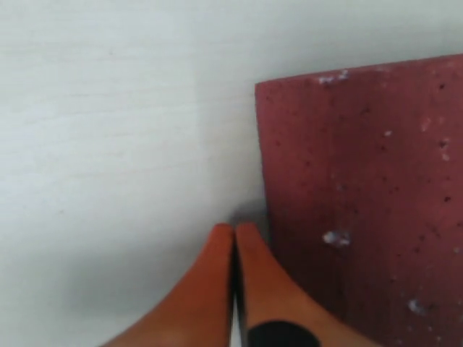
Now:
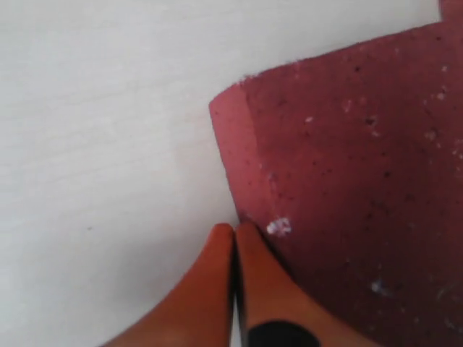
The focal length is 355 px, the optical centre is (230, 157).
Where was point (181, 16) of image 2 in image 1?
out of view
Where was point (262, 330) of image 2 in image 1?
on the gripper
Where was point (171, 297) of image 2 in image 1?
on the gripper
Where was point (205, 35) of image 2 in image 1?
out of view
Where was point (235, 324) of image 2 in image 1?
on the gripper
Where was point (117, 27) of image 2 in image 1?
out of view
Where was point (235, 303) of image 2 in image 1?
on the gripper
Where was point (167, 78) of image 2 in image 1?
out of view
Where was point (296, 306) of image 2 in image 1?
on the gripper
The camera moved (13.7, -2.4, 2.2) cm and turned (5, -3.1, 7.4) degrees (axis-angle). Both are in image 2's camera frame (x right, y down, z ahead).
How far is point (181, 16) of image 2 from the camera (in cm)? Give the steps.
Same point in image 1: out of view, so can't triangulate
Depth by eye: about 13.9 cm
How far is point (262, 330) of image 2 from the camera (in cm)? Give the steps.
Same point in image 1: it moves with the camera, so can't triangulate
Depth by eye: about 6.2 cm
